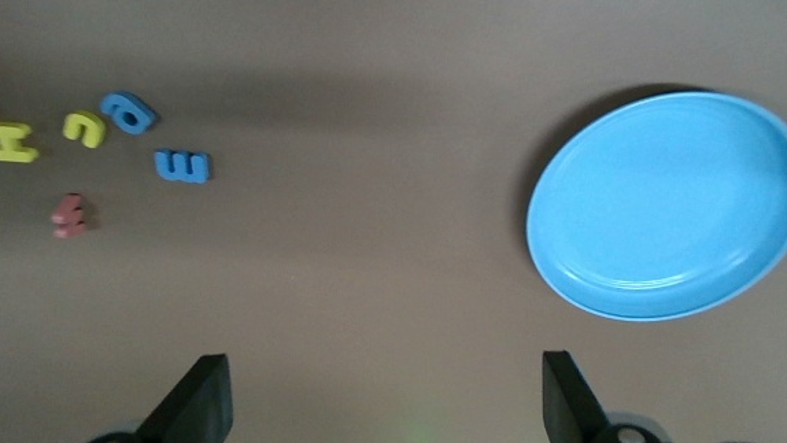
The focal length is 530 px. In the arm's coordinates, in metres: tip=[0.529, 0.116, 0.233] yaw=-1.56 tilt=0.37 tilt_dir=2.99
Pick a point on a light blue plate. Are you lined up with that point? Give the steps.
Light blue plate: at (667, 206)
Spot straight below the gripper: (423, 96)
Gap right in the picture ≈ 0.185 m
Gap up in the picture ≈ -0.085 m
Picture right, in the arm's axes = (cos(yaw), sin(yaw)) = (cos(-1.56), sin(-1.56)) = (0.011, -1.000)
Picture up, in the arm's axes = (-sin(yaw), cos(yaw)) = (1.000, 0.011)
Move = gap right × picture right + gap up × picture up = 0.185 × (0.011, -1.000) + (-0.085) × (1.000, 0.011) = (-0.083, -0.186) m
New position = tip + move = (0.529, 0.116) + (-0.083, -0.186) = (0.446, -0.070) m
Length of the move = √((-0.083)² + (-0.186)²) = 0.204 m
Lined up (within 0.02 m)? 0.204 ≥ 0.02, so no
